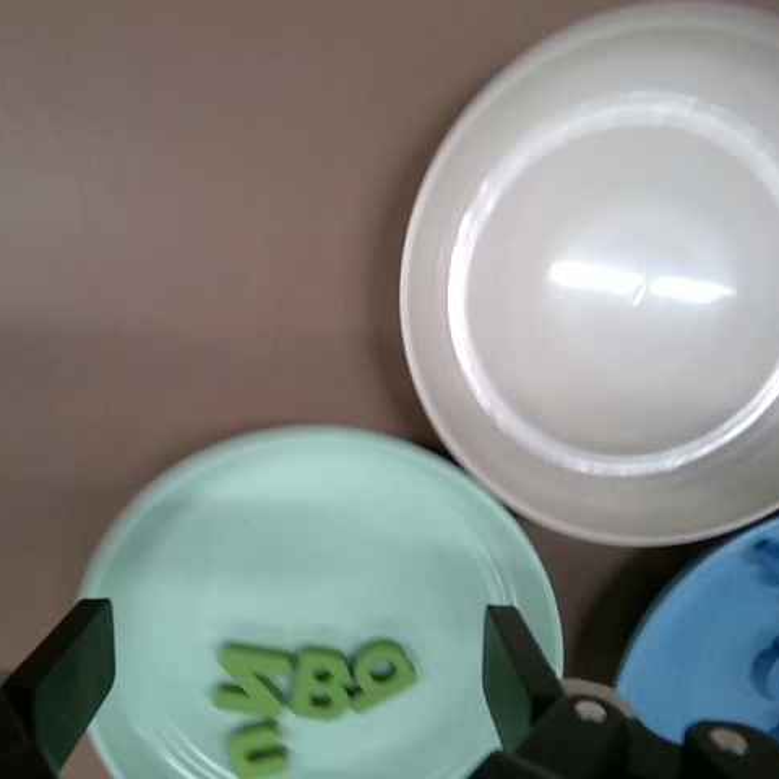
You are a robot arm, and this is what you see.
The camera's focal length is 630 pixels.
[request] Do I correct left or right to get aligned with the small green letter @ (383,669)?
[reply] Right.
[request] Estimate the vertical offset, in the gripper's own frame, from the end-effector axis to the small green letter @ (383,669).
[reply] Down: 67 millimeters.
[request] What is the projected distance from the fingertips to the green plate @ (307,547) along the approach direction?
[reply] About 105 millimeters.
